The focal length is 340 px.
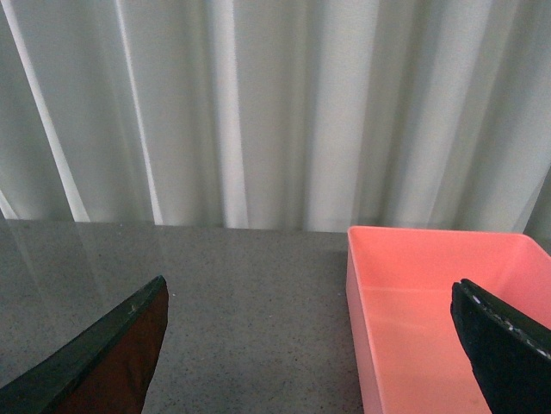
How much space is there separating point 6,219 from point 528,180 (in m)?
1.004

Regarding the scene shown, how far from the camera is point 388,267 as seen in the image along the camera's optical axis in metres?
0.522

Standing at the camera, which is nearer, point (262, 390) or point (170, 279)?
point (262, 390)

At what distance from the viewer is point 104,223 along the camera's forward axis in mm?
698

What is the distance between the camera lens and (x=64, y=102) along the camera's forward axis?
0.571 meters

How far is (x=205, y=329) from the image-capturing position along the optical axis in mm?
464

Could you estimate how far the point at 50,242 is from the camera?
24.99 inches

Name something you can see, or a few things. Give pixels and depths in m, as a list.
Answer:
- desktop (250, 302): 0.509 m
- salmon-pink bin (413, 294): 0.526 m

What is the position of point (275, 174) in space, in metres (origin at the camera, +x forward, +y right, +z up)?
(0.647, 0.000, 0.069)

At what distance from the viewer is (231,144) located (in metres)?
0.592

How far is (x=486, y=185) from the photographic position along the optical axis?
2.088ft

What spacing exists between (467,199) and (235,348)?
1.740ft

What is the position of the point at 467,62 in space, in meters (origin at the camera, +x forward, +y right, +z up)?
(0.508, 0.287, 0.222)

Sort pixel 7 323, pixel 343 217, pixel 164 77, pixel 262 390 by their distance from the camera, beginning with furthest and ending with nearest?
pixel 343 217, pixel 164 77, pixel 7 323, pixel 262 390

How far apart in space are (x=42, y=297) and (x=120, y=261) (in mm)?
122

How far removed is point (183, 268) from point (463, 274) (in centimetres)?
44.5

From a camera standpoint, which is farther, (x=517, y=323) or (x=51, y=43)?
(x=51, y=43)

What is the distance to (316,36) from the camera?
0.525 meters
